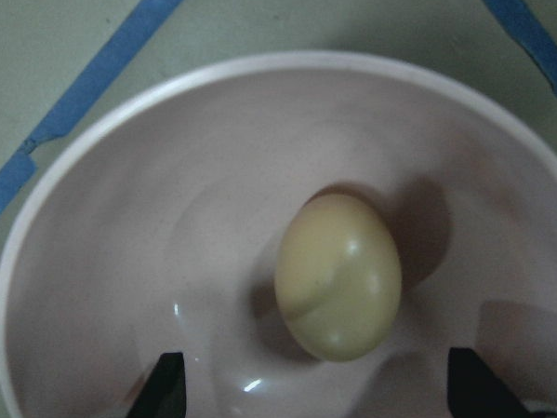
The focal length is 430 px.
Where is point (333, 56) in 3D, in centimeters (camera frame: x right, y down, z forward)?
(1.0, -2.9, 8.2)

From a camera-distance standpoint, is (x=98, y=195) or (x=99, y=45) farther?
(x=99, y=45)

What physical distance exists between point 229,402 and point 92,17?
14.7 centimetres

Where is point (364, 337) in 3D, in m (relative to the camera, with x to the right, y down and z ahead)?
(0.027, 0.041, 0.137)

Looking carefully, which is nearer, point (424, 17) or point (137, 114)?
point (137, 114)

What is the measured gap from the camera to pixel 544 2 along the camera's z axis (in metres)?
0.144

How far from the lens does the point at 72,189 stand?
98 millimetres

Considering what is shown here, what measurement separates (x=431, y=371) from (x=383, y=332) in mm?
30

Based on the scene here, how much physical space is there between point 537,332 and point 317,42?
11.2cm

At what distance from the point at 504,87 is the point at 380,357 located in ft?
0.355

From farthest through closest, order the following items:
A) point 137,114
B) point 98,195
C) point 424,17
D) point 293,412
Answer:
point 293,412 → point 424,17 → point 98,195 → point 137,114

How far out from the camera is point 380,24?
147mm

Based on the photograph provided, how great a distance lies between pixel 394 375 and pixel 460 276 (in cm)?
4.6

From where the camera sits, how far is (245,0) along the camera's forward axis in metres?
0.144

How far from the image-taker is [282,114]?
0.122 m

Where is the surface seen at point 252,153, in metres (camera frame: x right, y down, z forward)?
(-0.009, -0.019, 0.145)

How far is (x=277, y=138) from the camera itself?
0.140m

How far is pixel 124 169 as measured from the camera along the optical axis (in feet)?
0.366

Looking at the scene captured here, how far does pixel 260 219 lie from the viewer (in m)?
0.160

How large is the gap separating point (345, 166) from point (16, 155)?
12.1cm

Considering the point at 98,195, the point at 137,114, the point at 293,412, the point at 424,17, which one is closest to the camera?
the point at 137,114

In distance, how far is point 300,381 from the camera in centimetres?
17.1

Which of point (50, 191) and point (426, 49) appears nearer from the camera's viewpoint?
point (50, 191)
